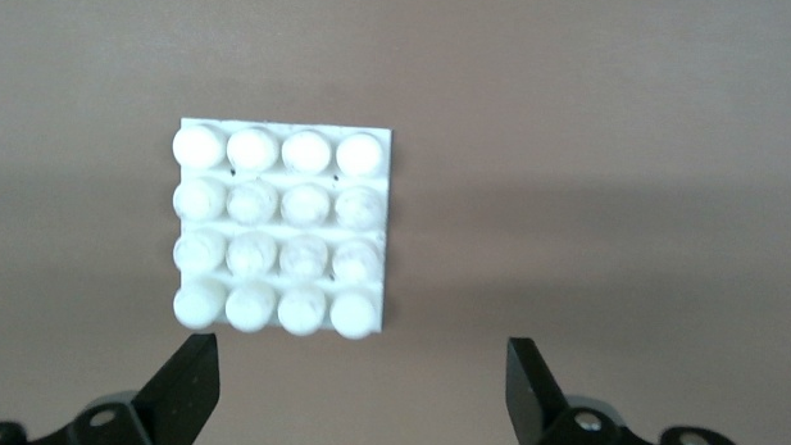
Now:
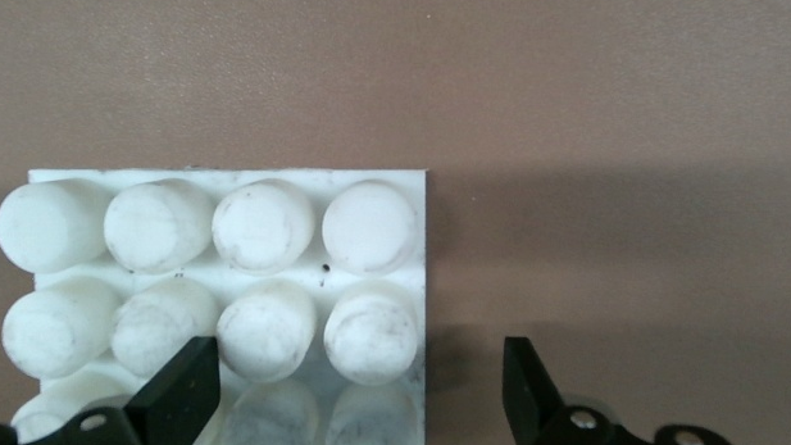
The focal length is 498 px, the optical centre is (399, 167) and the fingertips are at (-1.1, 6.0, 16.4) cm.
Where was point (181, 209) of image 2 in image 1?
[267, 141]
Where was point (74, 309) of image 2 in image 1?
[210, 189]
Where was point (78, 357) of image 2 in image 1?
[211, 213]
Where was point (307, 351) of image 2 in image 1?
[326, 216]
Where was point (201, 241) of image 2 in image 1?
[275, 159]
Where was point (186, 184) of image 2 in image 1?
[266, 129]
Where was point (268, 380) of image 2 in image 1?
[306, 229]
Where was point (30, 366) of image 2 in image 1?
[187, 216]
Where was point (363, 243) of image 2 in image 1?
[356, 163]
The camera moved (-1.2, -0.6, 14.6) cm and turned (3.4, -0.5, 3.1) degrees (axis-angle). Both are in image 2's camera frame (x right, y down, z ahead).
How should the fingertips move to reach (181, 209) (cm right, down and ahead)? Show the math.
Same point in image 1: (267, 141)
Lens distortion: small
Without the rotation = (267, 141) rotated by (-3.4, 0.5, -3.1) degrees = (271, 178)
Parallax in x = 271 - 181 = 90 px
Pixels from centre = 271 - 399 = -128 px
Depth = (focal length * move right - pixels from centre * move ahead) / parallax = (498 * (-1.2) - (-128) * 14.6) / 90 = (-597.6 - (-1868.8)) / 90 = 1271.2 / 90 = 14.1 cm
Right of the camera = (x - centre x) * depth / focal length = (181 - 399) * 14.1 / 498 = -6.2 cm
Down from the camera = (y - centre y) * depth / focal length = (209 - 167) * 14.1 / 498 = 1.2 cm
Offset = (right, down, depth) - fingertips = (-6.2, 1.2, 14.1) - (-1.1, 6.0, 16.4) = (-5.1, -4.8, -2.3) cm
Between the fingers? no
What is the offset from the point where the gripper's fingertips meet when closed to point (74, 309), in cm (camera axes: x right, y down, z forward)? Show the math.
Same point in image 1: (210, 189)
Lens distortion: small
Without the rotation = (210, 189) rotated by (-3.4, 0.5, -3.1) degrees = (216, 229)
Parallax in x = 216 - 74 = 142 px
Pixels from centre = 216 - 399 = -183 px
Depth = (focal length * move right - pixels from centre * move ahead) / parallax = (498 * (-1.2) - (-183) * 14.6) / 142 = (-597.6 - (-2671.8)) / 142 = 2074.2 / 142 = 14.6 cm
Right of the camera = (x - centre x) * depth / focal length = (74 - 399) * 14.6 / 498 = -9.5 cm
Down from the camera = (y - centre y) * depth / focal length = (309 - 167) * 14.6 / 498 = 4.2 cm
Offset = (right, down, depth) - fingertips = (-9.5, 4.2, 14.6) - (-1.1, 6.0, 16.4) = (-8.4, -1.8, -1.8) cm
Between the fingers? no
